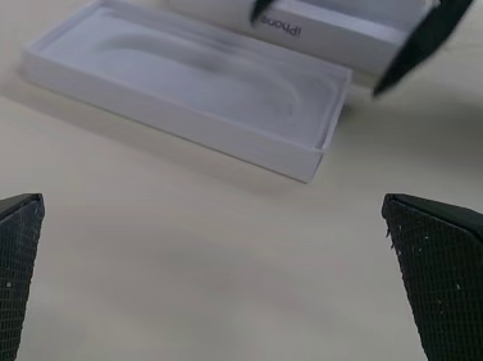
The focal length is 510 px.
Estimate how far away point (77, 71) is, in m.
0.263
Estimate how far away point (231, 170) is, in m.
0.245
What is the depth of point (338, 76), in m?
0.326
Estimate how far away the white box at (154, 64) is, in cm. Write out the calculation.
Actual span ≈ 17.8 cm
Edges: (54, 29), (333, 128)
Apparent span = √((333 - 54)² + (128 - 29)²) = 296 px
Depth = focal length × actual span / apparent span = 510 × 17.8 / 296 = 30.7 cm
